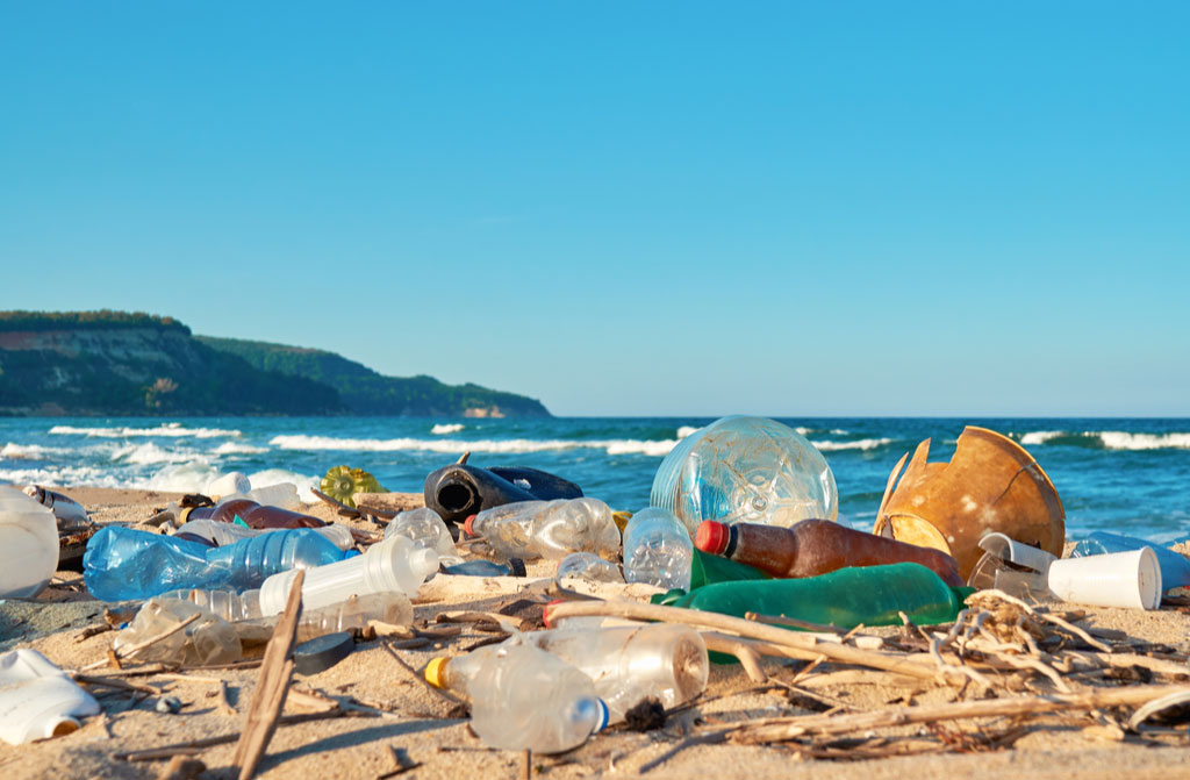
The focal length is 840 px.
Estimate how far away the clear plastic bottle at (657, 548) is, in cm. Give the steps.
Endpoints: (658, 508), (658, 587)
Actual size ≈ 32.0 cm
Apparent size = 587 - 508 = 79 px
Depth = focal length · actual size / apparent size = 840 · 32.0 / 79 = 340.3 cm
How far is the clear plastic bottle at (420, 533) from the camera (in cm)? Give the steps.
Endpoints: (386, 526), (461, 559)
Actual size ≈ 38.8 cm
Apparent size = √((461 - 386)² + (559 - 526)²) = 82 px
Depth = focal length · actual size / apparent size = 840 · 38.8 / 82 = 397.5 cm
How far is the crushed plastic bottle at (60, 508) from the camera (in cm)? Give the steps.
Endpoints: (23, 488), (92, 525)
Actual size ≈ 39.7 cm
Apparent size = √((92 - 23)² + (525 - 488)²) = 78 px
Depth = focal length · actual size / apparent size = 840 · 39.7 / 78 = 427.5 cm
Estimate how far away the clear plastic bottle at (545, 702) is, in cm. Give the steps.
Endpoints: (468, 702), (603, 702)
Actual size ≈ 25.2 cm
Apparent size = 603 - 468 = 135 px
Depth = focal length · actual size / apparent size = 840 · 25.2 / 135 = 156.8 cm
